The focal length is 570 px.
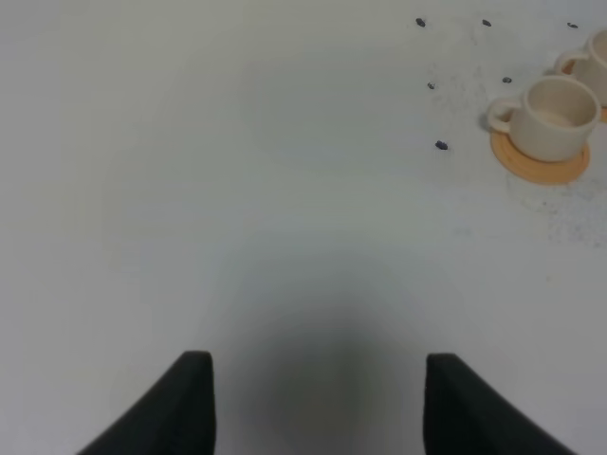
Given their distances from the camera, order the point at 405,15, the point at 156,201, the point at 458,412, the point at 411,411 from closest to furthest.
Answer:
1. the point at 458,412
2. the point at 411,411
3. the point at 156,201
4. the point at 405,15

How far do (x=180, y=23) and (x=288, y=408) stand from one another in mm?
335

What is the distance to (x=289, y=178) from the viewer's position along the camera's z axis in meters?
0.411

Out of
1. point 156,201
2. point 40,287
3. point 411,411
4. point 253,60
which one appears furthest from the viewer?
point 253,60

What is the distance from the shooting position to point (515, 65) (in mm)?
491

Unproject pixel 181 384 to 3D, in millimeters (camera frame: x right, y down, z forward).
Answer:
(-23, 27, 103)

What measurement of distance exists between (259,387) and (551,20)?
16.66 inches

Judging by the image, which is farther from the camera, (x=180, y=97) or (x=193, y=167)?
(x=180, y=97)

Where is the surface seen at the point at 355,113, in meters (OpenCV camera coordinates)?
(0.036, -0.092, 0.449)

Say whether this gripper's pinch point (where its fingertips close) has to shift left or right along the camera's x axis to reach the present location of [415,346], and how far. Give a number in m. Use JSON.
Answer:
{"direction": "right", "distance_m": 0.062}

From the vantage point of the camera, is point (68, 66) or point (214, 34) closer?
point (68, 66)

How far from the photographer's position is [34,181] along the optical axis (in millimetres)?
395

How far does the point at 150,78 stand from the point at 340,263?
0.216 m

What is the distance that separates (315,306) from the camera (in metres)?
0.360

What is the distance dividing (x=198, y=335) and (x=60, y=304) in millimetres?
86

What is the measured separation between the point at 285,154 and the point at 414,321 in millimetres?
154

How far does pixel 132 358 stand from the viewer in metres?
0.335

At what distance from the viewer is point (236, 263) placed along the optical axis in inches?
14.65

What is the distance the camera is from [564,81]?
0.425 metres

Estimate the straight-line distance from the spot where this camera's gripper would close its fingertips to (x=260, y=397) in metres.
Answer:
0.217

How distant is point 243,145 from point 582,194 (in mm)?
250

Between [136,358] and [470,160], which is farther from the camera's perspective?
[470,160]

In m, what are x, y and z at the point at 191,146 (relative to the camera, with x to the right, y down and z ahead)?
(-0.086, -0.062, 0.420)

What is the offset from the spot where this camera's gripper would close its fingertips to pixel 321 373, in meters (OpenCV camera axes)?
(0.004, 0.053, 0.215)

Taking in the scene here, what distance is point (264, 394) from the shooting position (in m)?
0.330

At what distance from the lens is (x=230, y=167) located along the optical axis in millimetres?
412

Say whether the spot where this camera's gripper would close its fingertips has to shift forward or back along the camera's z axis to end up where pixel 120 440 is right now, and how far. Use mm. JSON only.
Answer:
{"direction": "back", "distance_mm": 38}
